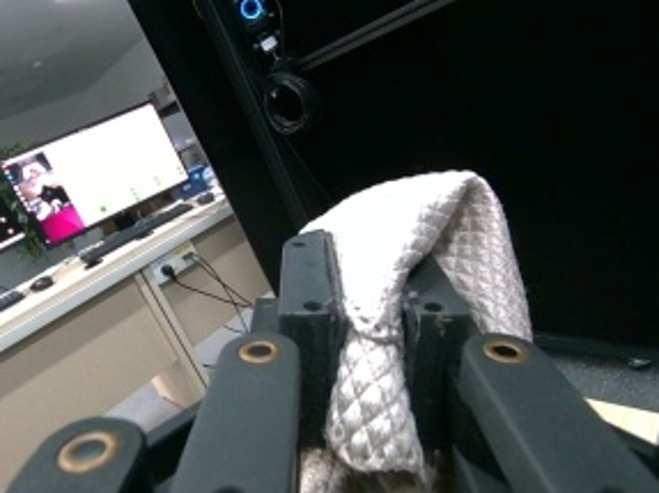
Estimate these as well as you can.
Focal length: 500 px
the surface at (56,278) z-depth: 167.4 centimetres
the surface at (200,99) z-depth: 144.0 centimetres
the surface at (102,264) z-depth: 160.7 centimetres
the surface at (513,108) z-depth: 112.0 centimetres
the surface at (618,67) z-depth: 96.2 centimetres
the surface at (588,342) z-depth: 131.9 centimetres
